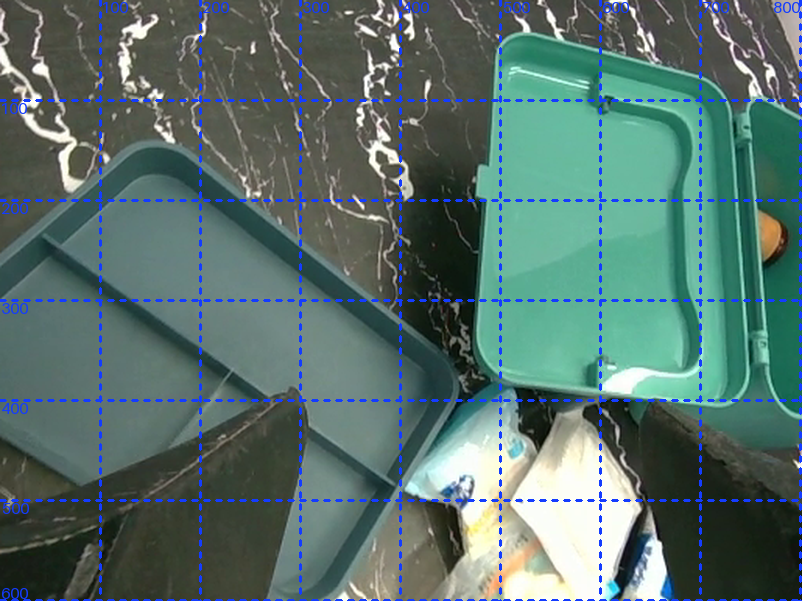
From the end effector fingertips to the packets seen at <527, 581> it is 23.1 cm.
